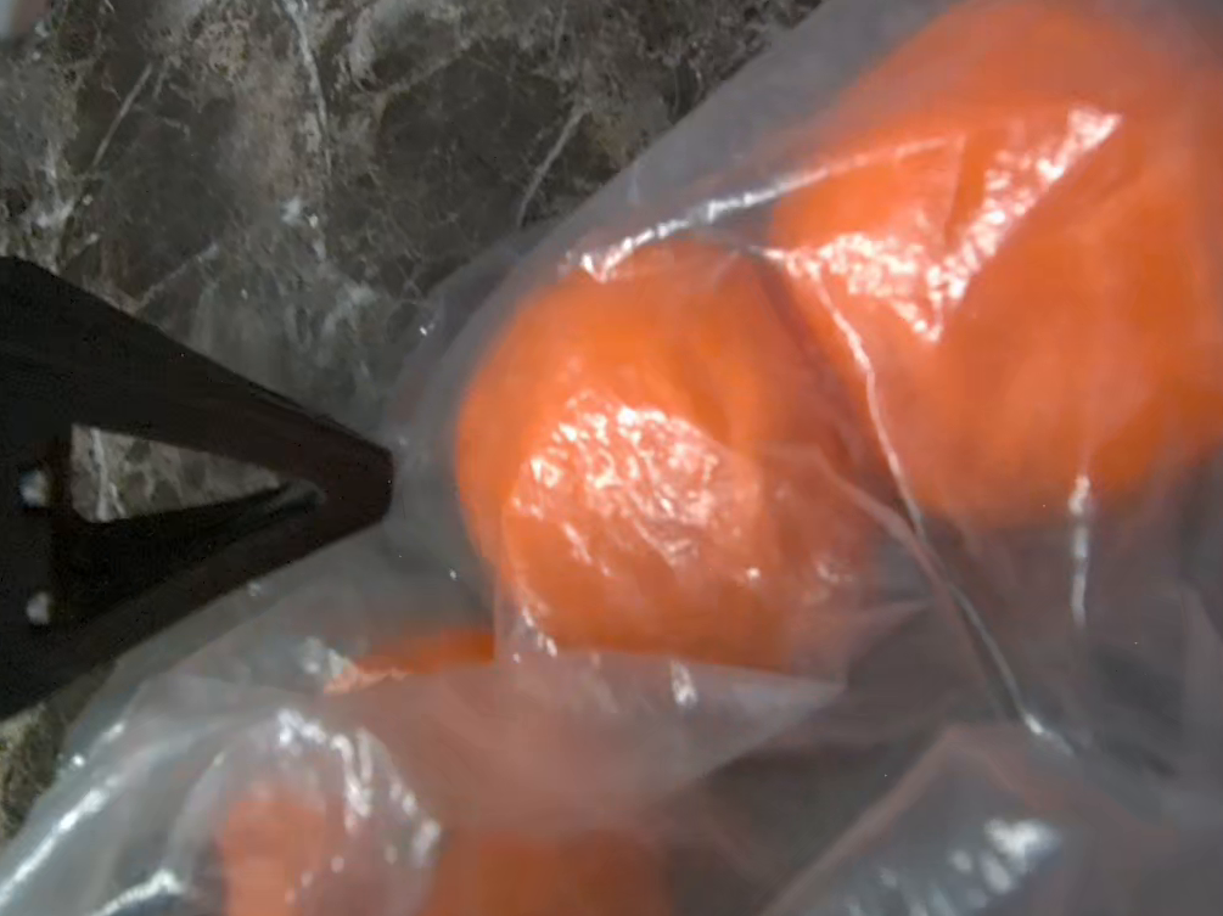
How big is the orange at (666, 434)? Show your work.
True size ~ 6.4 cm
Opposite edges: (645, 652), (685, 239)
Size in pixels = sqrt((685 - 645)**2 + (652 - 239)**2) = 415 px
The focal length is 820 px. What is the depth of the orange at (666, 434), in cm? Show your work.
Depth = focal length * true size / size in pixels = 820 * 6.4 / 415 = 12.6 cm
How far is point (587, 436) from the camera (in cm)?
13.2
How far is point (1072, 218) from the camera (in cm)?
12.1
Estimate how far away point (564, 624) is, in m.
0.133
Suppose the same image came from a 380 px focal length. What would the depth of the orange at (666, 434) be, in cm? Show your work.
Depth = focal length * true size / size in pixels = 380 * 6.4 / 415 = 5.9 cm
